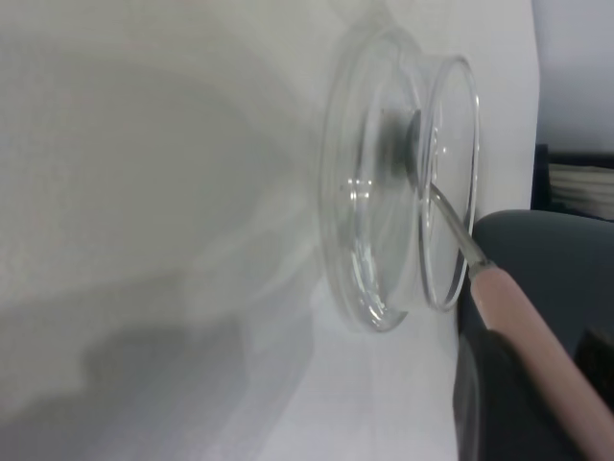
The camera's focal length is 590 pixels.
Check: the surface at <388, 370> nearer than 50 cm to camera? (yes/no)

Yes

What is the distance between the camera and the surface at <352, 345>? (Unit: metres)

It's about 0.186 m away.

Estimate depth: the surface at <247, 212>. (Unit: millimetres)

It's 122 mm away.

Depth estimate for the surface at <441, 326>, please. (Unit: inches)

That's 11.8 in.

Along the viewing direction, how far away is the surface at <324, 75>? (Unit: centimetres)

Roughly 15.1 cm from the viewpoint.

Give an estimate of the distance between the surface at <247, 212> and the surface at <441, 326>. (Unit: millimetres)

That's roughly 200 mm.

